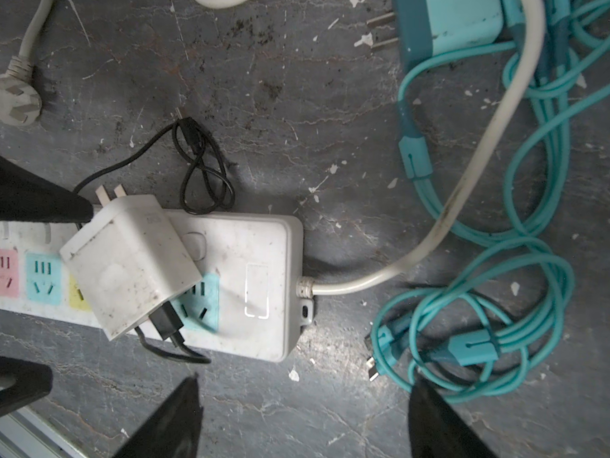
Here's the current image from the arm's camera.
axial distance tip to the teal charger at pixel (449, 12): 11cm.
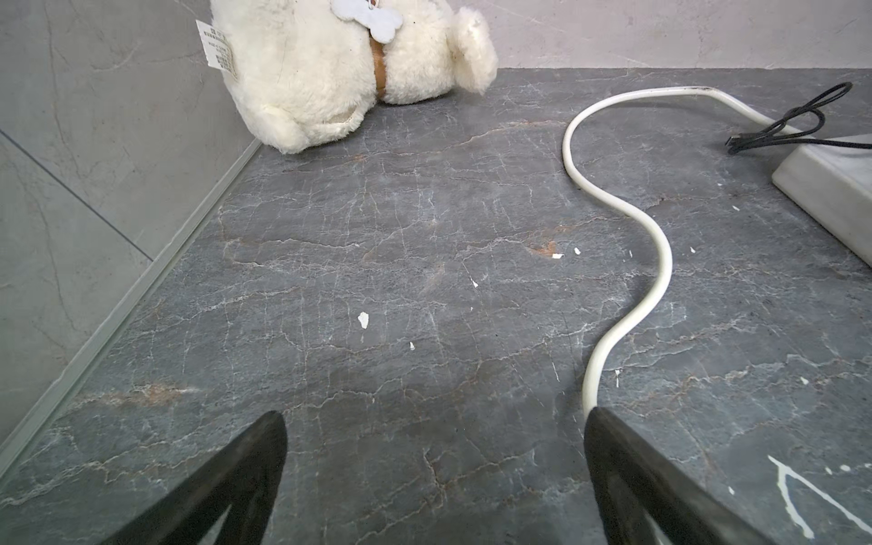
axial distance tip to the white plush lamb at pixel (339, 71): 22cm.
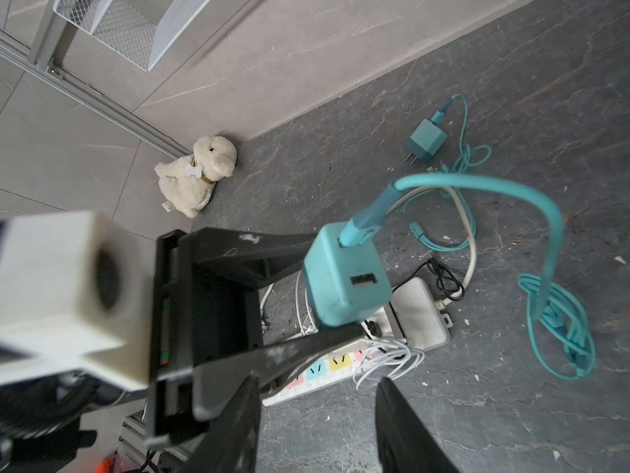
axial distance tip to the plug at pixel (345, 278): 3cm.
